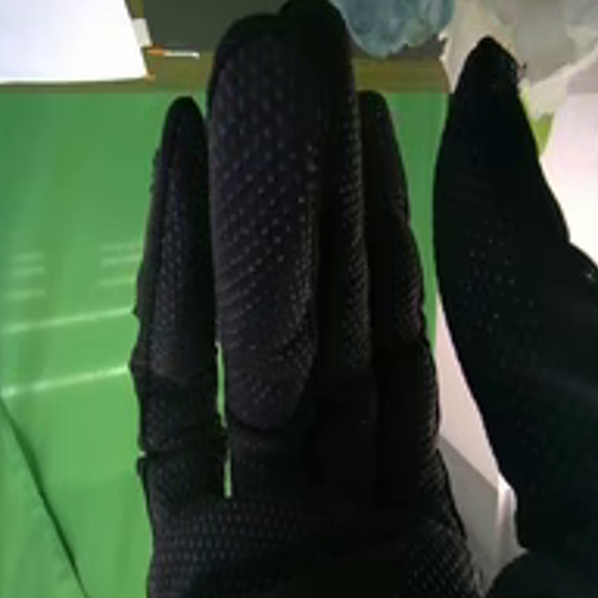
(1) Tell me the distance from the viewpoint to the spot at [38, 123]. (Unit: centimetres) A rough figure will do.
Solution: roughly 103 centimetres
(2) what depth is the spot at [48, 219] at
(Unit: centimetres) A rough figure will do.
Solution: roughly 106 centimetres
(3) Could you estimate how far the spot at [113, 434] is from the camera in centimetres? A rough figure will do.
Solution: roughly 120 centimetres
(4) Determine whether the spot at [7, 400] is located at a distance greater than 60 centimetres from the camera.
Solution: yep
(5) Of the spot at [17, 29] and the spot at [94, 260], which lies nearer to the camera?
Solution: the spot at [17, 29]
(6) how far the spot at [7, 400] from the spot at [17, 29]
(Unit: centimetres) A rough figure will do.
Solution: roughly 118 centimetres
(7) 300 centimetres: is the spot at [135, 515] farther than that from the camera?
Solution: nope
